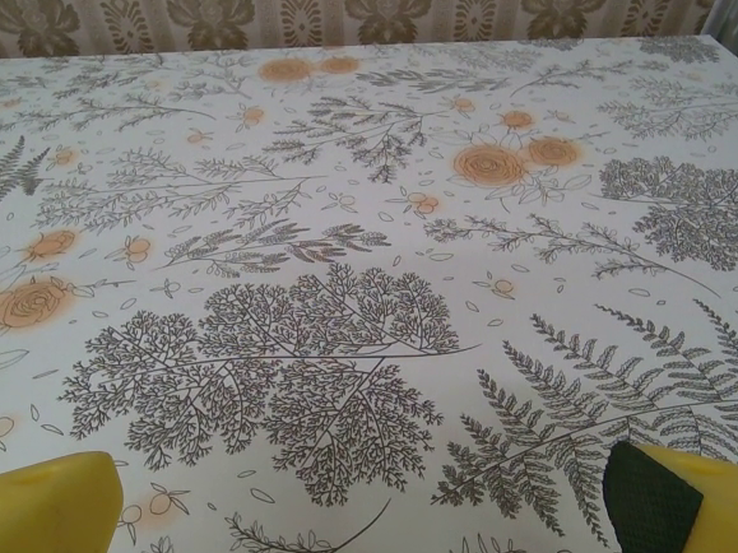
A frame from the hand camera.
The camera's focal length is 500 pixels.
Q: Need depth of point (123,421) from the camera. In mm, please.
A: 180 millimetres.
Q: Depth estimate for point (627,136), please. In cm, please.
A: That's 30.7 centimetres.
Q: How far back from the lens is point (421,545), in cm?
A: It's about 15.1 centimetres away.
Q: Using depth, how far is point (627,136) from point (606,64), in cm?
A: Somewhere around 10.2 centimetres.
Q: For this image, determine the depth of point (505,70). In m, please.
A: Maybe 0.370 metres.
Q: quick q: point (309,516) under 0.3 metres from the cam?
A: yes
